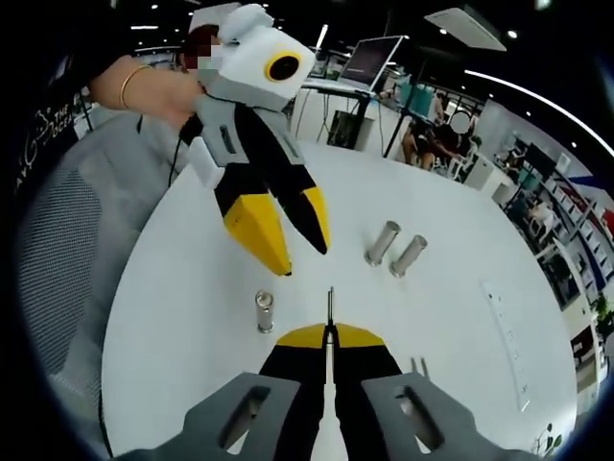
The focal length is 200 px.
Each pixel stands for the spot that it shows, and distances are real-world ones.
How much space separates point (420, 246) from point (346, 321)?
123 millimetres

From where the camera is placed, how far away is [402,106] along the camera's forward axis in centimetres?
147.0

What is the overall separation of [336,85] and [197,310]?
62.6 cm

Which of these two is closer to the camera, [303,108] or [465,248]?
[465,248]

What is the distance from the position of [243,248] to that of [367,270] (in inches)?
6.40

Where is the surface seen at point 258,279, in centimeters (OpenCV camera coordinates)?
(-6.9, 4.9, 21.7)

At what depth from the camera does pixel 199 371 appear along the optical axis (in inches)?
5.10

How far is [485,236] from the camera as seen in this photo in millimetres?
431

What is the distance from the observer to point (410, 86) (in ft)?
4.37

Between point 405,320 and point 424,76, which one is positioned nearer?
point 405,320

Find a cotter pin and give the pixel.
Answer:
[329, 305]

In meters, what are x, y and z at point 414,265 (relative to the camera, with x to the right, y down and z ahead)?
(0.146, 0.047, 0.288)

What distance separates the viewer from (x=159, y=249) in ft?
0.66

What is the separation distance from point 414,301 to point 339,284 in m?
0.11

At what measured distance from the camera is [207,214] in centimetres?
26.3

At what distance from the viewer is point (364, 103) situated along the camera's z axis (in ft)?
2.28

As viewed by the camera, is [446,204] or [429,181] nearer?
[446,204]

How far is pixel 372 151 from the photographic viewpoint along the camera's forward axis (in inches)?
79.71
